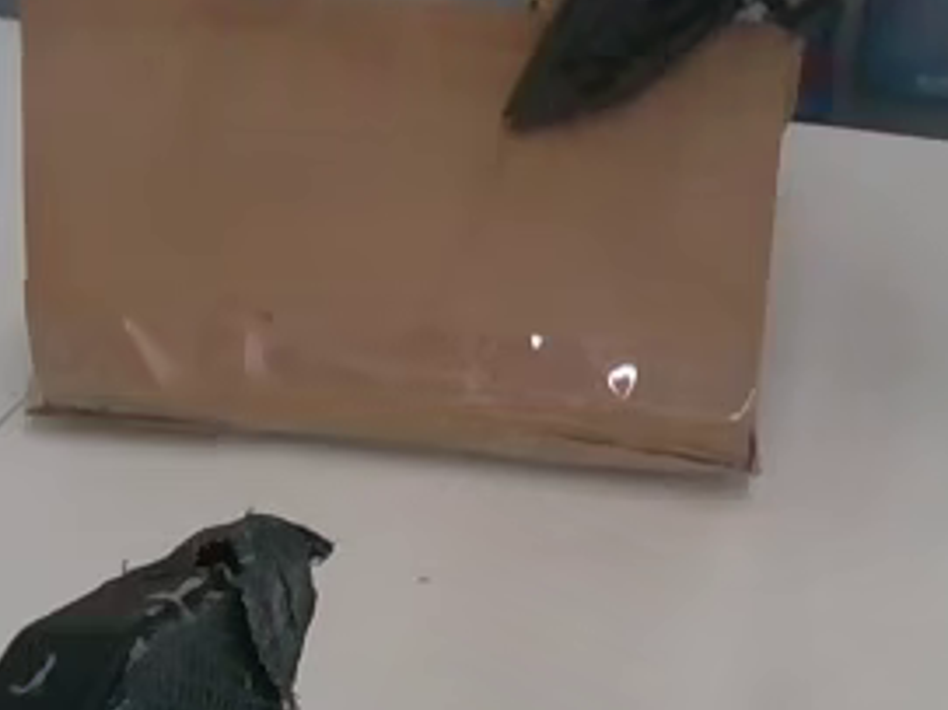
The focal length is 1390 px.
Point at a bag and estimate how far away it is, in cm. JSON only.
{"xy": [295, 229], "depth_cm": 37.1}
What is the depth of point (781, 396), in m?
0.413
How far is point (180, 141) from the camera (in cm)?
36.6
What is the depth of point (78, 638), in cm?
7.5
